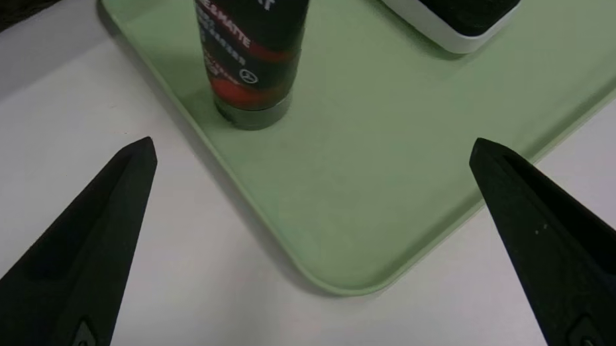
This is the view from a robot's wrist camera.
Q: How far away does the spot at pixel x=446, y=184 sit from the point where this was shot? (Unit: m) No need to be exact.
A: 0.25
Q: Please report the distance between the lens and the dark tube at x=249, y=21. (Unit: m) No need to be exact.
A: 0.17
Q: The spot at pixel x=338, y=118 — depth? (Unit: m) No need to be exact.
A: 0.26
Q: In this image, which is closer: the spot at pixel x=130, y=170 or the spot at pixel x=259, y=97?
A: spot at pixel x=130, y=170
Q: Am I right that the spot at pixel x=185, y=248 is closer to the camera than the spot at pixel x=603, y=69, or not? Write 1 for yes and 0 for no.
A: 1
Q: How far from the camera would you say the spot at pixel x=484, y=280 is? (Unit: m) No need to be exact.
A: 0.24
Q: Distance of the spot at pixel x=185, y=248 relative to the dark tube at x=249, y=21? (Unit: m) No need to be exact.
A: 0.13
